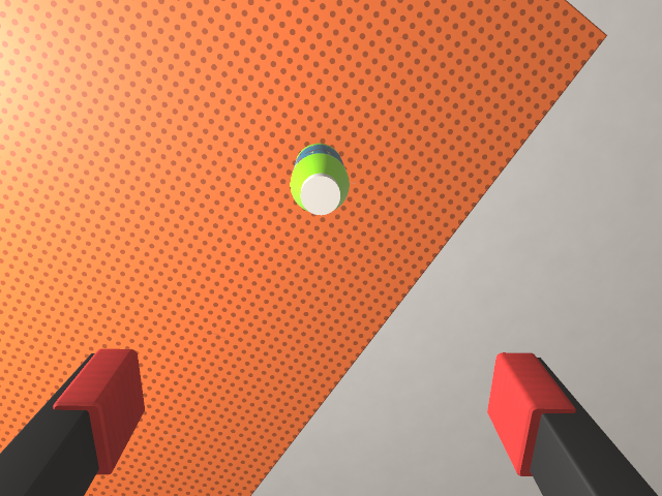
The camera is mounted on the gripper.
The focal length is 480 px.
Please determine how far apart the bottle at (x=320, y=183) and the point at (x=505, y=42) are. Give it in centimeters. Reply in plain English.
Answer: Looks like 25.6cm.
Between the point at (x=384, y=330) and the bottle at (x=320, y=183), which is further from where the shot was taken? Reply in plain English.
Answer: Looks like the point at (x=384, y=330).
Which is the closer of the two, the point at (x=576, y=361) or the point at (x=178, y=324)? Reply in plain English.
Answer: The closer one is the point at (x=178, y=324).
